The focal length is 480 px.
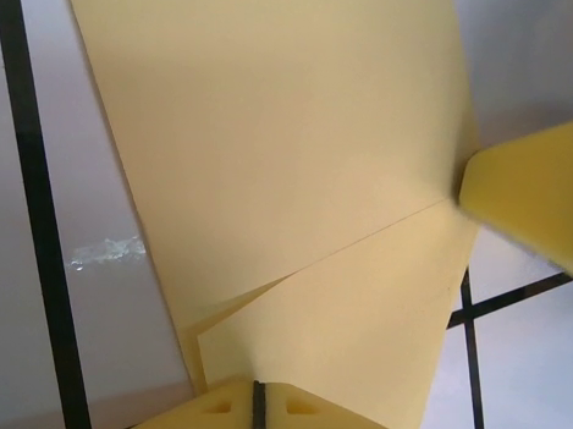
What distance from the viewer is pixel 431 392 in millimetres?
123

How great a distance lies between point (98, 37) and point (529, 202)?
9.4 centimetres

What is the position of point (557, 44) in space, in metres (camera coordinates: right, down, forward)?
(0.085, -0.053, 0.158)

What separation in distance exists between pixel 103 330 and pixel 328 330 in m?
0.05

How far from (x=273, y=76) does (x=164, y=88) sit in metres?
0.02

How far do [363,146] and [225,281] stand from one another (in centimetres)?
4.6

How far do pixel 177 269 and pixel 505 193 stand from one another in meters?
0.08

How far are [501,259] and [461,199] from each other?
0.03m

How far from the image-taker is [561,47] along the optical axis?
6.27 inches

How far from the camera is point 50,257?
7.5 cm

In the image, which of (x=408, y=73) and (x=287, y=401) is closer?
(x=287, y=401)

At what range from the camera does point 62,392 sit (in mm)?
75

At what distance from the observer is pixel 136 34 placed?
8.4cm

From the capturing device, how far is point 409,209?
0.12m

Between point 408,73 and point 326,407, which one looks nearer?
point 326,407

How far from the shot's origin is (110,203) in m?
0.08

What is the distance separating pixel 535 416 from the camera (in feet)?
0.48

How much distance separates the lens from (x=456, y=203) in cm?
12.9

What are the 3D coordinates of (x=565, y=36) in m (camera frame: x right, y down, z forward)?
(0.088, -0.056, 0.161)

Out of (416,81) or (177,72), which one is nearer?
(177,72)

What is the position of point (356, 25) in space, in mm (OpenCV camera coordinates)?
(16, -43, 112)

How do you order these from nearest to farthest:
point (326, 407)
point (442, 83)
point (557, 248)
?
point (326, 407) < point (557, 248) < point (442, 83)

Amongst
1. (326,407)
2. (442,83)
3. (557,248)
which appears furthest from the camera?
(442,83)
